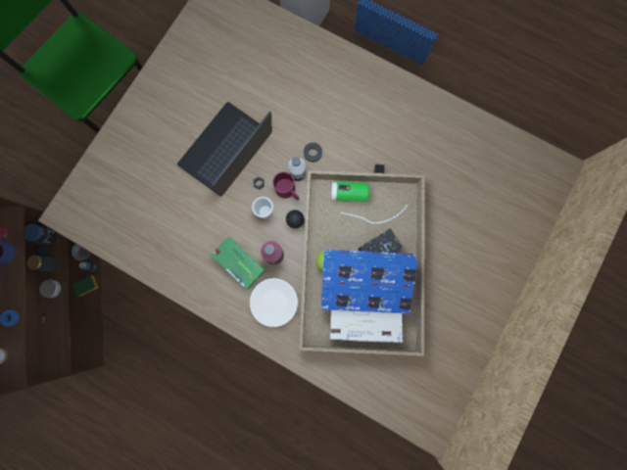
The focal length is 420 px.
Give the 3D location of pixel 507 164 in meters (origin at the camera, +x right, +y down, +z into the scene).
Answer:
(0.704, -0.257, 1.514)

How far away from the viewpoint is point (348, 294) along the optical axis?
1329 mm

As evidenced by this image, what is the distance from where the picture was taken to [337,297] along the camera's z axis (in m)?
1.333

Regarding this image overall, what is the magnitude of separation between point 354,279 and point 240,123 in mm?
711

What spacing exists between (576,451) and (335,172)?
78.56 inches

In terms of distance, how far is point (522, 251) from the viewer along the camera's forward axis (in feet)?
4.800

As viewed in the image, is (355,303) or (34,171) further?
(34,171)

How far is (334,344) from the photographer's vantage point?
1414mm

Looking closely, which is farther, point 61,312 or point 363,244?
point 61,312

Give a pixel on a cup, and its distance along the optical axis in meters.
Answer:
(263,208), 1.491 meters

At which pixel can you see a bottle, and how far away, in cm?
(272,253), 131.3 cm

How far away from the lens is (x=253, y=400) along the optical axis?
222.0 centimetres

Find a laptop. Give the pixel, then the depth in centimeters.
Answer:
(224, 147), 151.9 centimeters

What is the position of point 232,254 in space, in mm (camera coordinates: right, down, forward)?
(-277, 65, 1432)

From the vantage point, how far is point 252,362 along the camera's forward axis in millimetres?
2251

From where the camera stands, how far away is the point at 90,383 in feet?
7.352

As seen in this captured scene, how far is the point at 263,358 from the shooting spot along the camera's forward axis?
2254 millimetres

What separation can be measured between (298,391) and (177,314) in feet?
2.543

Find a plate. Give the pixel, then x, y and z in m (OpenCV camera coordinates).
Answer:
(273, 303), at (-0.136, 0.234, 1.437)

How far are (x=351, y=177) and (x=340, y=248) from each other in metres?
0.250

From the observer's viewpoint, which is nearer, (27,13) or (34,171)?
(27,13)
